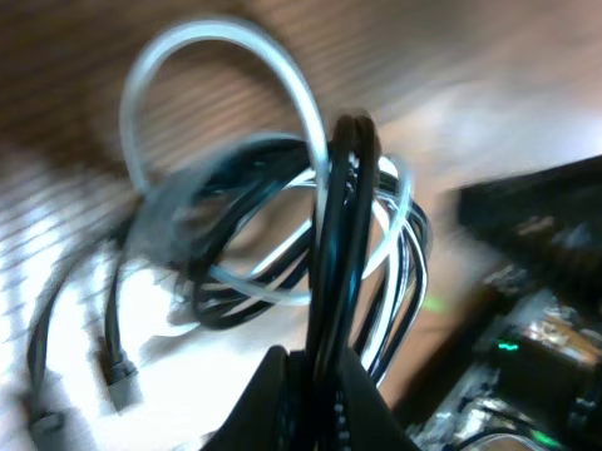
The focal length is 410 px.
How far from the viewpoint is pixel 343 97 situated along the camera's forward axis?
7.13 inches

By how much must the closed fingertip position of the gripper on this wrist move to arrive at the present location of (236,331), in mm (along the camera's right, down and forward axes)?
(-31, 13, 88)

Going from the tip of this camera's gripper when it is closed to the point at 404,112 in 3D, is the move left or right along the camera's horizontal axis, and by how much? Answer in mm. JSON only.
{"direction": "right", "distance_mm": 52}

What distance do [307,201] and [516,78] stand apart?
20.1 centimetres

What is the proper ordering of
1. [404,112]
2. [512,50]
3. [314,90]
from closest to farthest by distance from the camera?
[314,90]
[404,112]
[512,50]

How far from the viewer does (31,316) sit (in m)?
0.13

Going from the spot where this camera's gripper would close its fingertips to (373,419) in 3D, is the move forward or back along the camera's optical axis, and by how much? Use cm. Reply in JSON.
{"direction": "back", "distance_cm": 3.3}

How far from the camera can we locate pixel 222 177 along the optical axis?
0.501 ft

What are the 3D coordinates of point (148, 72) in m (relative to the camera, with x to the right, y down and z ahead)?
(-0.047, -0.047, 0.126)

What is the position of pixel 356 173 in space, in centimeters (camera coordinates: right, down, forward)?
(1.2, -1.1, 8.4)

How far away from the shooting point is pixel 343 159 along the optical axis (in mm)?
83

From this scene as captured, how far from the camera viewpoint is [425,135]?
0.23 m

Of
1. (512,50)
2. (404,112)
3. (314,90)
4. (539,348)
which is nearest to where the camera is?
(314,90)

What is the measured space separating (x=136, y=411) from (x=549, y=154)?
38.9cm

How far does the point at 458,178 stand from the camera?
273 millimetres

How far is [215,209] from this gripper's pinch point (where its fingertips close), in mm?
80

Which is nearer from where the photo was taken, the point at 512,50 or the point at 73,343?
the point at 73,343

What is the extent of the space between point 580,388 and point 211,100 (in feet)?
1.04

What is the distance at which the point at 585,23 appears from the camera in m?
0.33

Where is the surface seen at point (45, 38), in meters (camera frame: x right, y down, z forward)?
(-0.066, -0.049, 0.107)

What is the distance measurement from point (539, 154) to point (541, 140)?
14 millimetres

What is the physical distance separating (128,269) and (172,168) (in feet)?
0.12

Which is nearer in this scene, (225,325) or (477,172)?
(225,325)

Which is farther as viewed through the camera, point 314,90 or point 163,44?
point 314,90

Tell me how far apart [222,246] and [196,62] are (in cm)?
6.5

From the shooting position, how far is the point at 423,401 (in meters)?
0.31

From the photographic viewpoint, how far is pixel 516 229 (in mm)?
140
